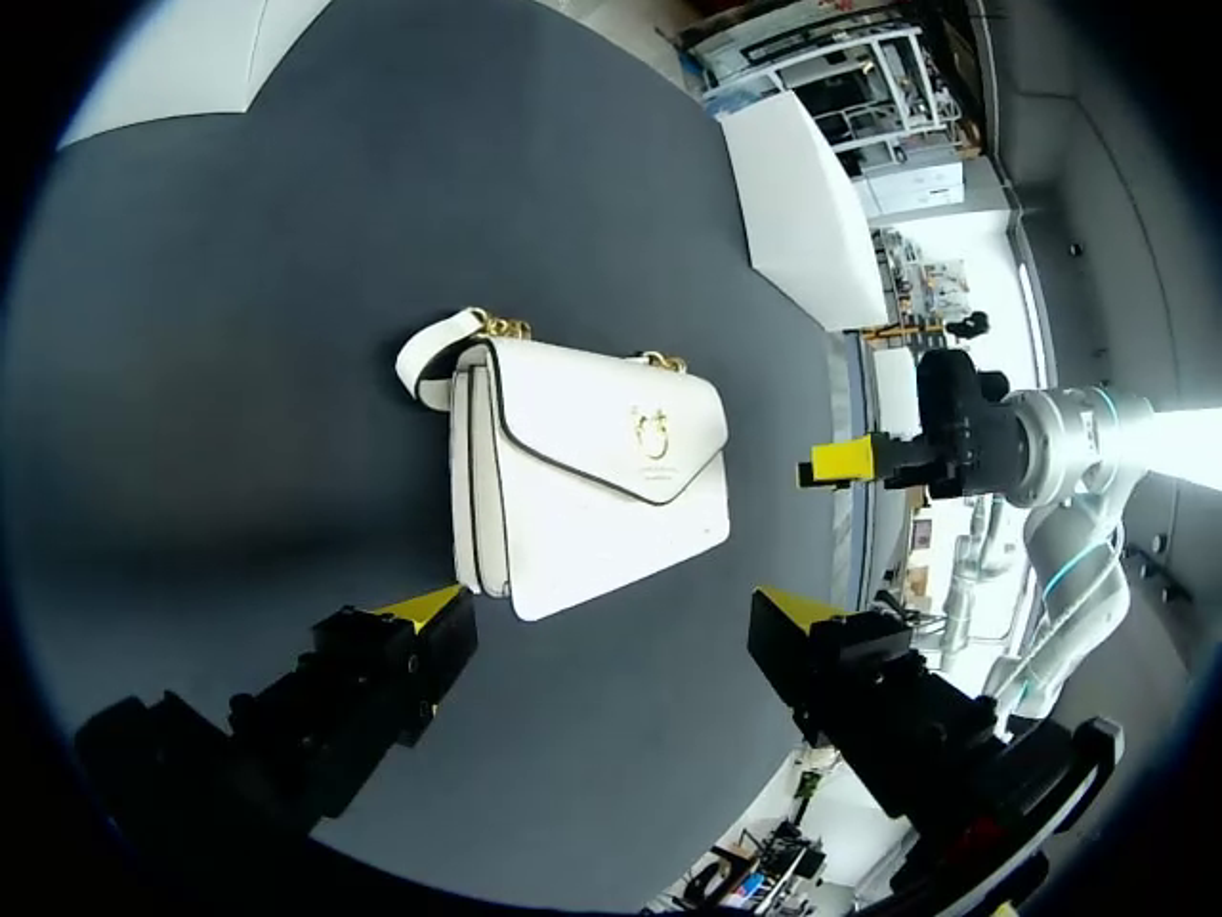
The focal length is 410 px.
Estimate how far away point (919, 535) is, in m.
3.753
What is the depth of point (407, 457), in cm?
20.1
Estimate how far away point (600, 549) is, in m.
0.218
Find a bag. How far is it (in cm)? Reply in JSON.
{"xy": [583, 480], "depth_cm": 21.1}
